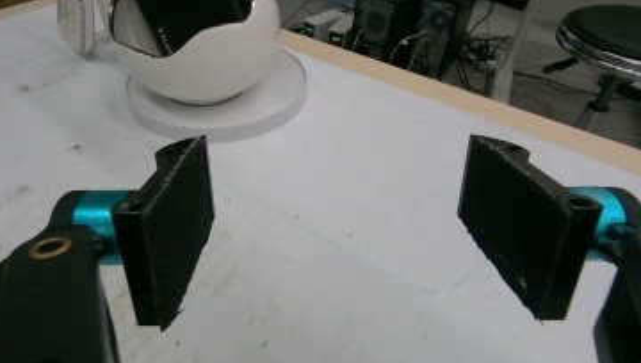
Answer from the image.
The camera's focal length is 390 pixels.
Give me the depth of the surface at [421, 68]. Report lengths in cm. 167.2
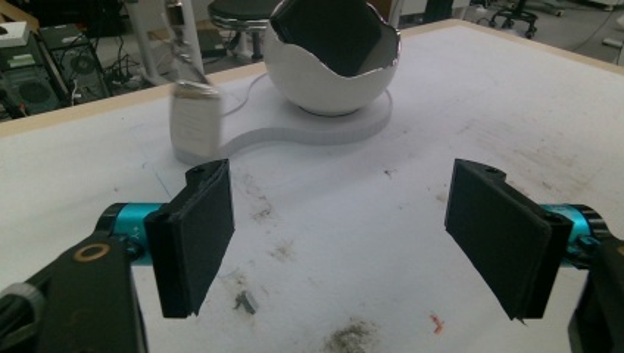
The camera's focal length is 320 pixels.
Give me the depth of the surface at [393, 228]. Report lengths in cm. 24.3
